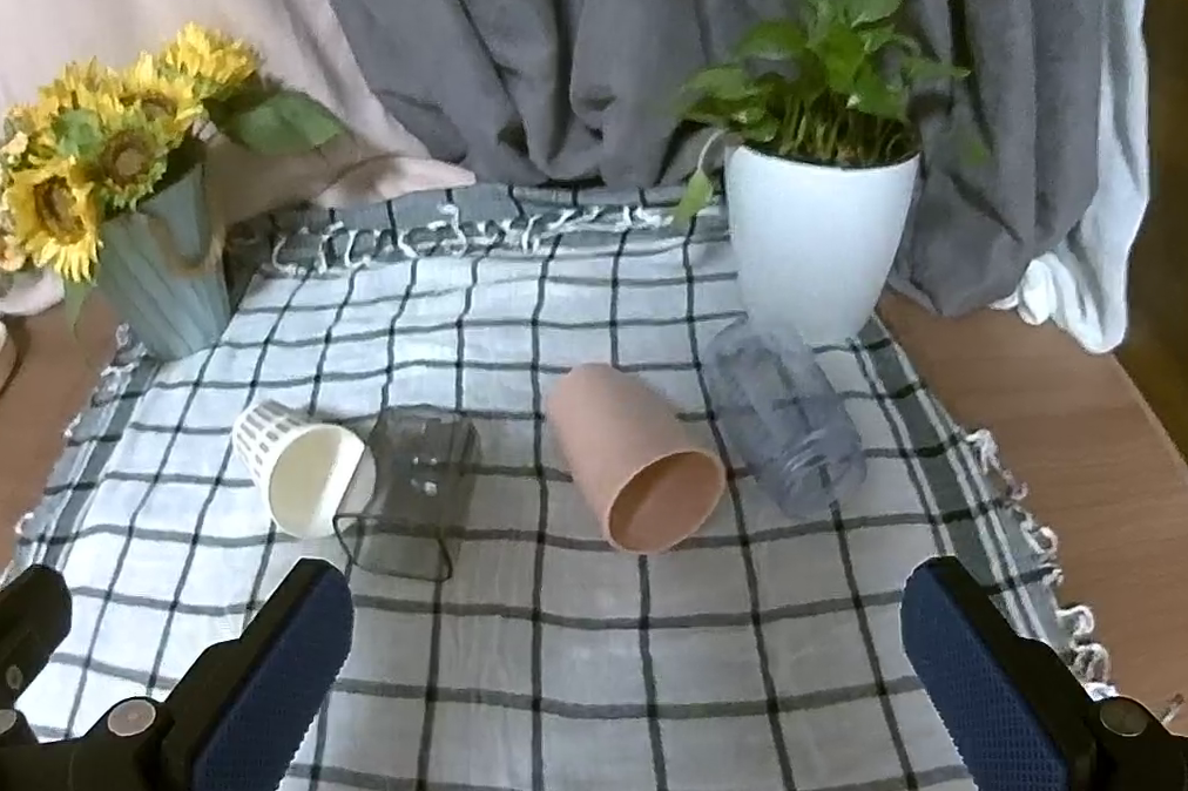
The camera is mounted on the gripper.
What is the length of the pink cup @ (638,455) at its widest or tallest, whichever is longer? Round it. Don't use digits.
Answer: thirteen centimetres
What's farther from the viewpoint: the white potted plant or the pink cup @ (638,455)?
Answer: the white potted plant
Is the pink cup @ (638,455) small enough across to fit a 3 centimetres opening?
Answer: nope
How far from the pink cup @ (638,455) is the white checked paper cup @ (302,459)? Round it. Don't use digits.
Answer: twenty centimetres
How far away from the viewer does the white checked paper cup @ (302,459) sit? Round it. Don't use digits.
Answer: thirty-nine centimetres
